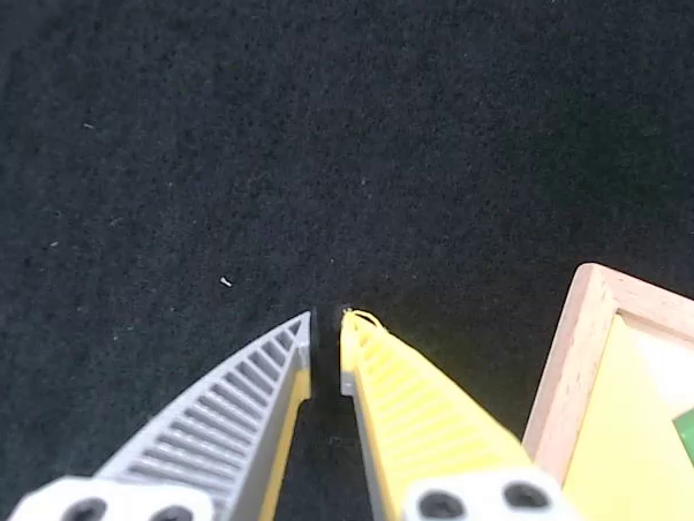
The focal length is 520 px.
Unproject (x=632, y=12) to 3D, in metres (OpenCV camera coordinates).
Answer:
(0.086, -0.075, 0.157)

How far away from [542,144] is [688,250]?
5.2cm

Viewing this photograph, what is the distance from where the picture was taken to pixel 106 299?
0.448 feet

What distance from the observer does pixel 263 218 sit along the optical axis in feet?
0.466

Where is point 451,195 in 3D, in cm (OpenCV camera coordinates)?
(2.9, -1.8, 14.8)

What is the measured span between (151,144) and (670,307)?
14.6cm

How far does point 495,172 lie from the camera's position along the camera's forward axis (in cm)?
14.9

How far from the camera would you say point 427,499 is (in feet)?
0.246

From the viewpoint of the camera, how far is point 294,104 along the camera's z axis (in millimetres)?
145

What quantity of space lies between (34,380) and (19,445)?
0.016 m

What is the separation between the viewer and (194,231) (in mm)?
140

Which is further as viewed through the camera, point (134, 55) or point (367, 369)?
point (134, 55)

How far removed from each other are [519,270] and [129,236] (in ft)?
0.349

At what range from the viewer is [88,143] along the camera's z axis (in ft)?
0.455

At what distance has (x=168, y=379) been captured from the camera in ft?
0.449

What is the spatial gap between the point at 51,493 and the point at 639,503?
13.8 cm

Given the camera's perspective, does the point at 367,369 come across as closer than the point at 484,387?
Yes

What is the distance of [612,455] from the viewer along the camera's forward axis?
0.138 metres

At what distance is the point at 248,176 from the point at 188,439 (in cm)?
7.7

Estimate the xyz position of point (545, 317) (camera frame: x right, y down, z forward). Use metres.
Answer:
(0.055, 0.016, 0.147)
